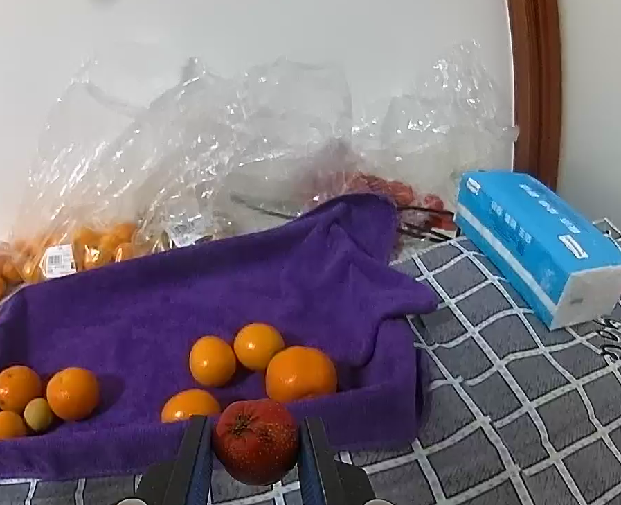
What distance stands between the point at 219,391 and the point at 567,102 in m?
0.57

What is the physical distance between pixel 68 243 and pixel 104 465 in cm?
30.4

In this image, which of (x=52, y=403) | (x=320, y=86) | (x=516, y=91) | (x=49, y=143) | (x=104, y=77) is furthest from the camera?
(x=516, y=91)

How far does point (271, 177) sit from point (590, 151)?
429 millimetres

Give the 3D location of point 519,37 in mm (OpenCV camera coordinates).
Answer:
(298, -310, 492)

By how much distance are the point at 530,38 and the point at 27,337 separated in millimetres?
702

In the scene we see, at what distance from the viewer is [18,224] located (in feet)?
1.44

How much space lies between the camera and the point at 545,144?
546mm

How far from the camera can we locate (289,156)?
1.246ft

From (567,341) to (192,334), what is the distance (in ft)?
0.96

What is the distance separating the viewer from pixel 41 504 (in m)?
0.20

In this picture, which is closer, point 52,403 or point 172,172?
point 52,403

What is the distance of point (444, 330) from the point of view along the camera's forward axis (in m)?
0.30

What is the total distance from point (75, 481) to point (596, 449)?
1.080 ft

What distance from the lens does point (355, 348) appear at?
27.9cm

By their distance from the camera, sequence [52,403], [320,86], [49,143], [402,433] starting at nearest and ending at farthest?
1. [402,433]
2. [52,403]
3. [320,86]
4. [49,143]

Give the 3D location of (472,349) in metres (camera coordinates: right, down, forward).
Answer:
(0.115, 0.064, 0.280)

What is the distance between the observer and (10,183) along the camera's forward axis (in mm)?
458

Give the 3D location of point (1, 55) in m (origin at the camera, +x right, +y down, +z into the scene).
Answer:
(-0.360, -0.264, 0.383)

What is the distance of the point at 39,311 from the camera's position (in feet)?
1.16

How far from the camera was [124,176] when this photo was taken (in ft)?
1.45

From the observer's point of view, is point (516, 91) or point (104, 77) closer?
point (104, 77)

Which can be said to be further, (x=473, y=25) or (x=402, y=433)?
(x=473, y=25)
